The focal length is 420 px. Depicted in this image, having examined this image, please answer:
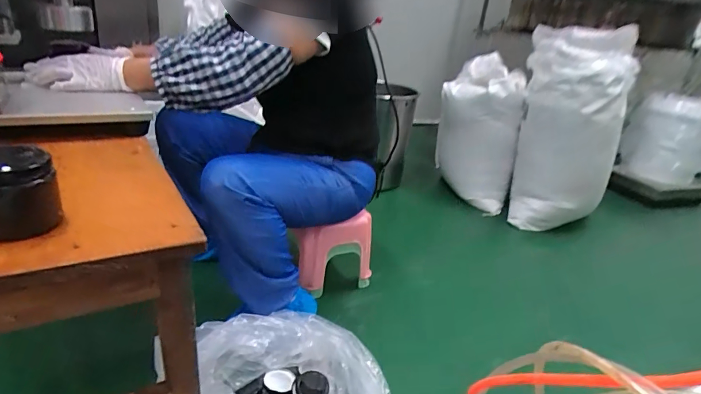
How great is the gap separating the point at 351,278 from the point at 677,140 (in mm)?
1419

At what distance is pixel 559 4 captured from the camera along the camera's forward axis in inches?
65.20

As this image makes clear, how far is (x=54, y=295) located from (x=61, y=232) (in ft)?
0.203

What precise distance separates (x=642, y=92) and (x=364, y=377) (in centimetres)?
177.8

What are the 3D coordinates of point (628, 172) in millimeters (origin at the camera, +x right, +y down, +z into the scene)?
(1193, -105, 1865)

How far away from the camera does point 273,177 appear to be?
0.787m

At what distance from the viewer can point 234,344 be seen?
2.518 feet

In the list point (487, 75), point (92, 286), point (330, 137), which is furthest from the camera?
point (487, 75)

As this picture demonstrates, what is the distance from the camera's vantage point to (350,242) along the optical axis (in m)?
1.052

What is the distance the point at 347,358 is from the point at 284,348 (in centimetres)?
13.2

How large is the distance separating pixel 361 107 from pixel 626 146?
154.0 cm

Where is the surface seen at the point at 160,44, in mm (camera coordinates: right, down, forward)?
(-449, -360, 984)

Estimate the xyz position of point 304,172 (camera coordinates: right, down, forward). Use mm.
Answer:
(-94, -48, 853)

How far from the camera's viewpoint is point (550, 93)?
135.4 centimetres

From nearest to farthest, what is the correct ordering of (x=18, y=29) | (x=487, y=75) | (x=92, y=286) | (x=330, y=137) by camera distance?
(x=92, y=286)
(x=18, y=29)
(x=330, y=137)
(x=487, y=75)

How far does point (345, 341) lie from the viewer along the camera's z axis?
0.796 metres

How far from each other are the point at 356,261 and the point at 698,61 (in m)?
1.824

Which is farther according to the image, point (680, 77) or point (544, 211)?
point (680, 77)

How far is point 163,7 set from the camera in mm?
1767

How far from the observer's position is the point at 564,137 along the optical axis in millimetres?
1428

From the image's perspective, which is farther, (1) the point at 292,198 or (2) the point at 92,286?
(1) the point at 292,198

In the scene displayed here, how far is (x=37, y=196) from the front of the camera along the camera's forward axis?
37.3cm

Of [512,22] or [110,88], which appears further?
[512,22]
